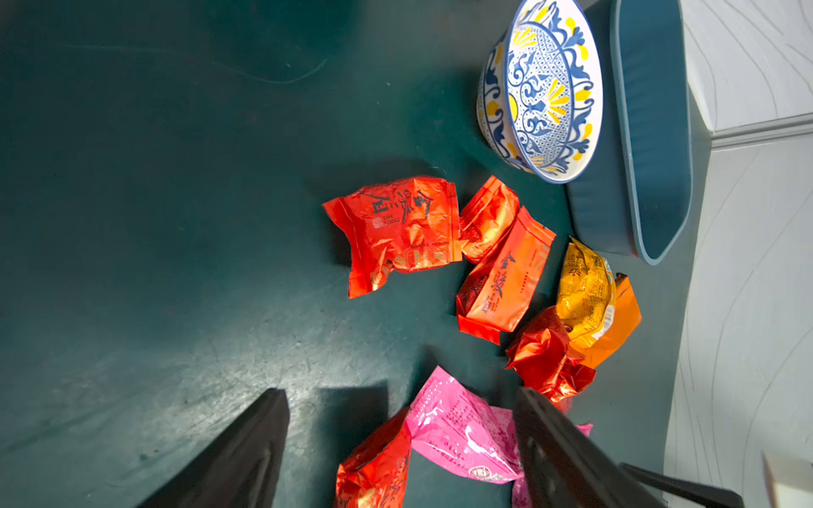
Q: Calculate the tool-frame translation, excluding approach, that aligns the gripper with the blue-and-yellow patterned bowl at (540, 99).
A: Right 0.118 metres, up 0.084 metres
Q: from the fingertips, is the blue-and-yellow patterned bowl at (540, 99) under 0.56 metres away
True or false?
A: True
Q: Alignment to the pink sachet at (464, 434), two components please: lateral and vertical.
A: Right 0.043 metres, down 0.113 metres
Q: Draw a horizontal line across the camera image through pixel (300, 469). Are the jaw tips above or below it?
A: Above
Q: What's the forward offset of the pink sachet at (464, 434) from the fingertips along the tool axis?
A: Around 0.061 metres
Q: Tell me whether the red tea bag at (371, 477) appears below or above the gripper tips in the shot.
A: Below
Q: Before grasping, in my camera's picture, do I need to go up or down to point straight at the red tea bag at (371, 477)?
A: Down
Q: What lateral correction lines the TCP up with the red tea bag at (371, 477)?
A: Left 0.018 metres
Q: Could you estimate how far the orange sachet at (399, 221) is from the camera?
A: Around 0.163 metres
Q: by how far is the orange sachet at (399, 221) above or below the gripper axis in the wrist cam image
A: Up 0.027 metres
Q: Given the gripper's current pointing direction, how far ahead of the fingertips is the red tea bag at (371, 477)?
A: Around 0.022 metres
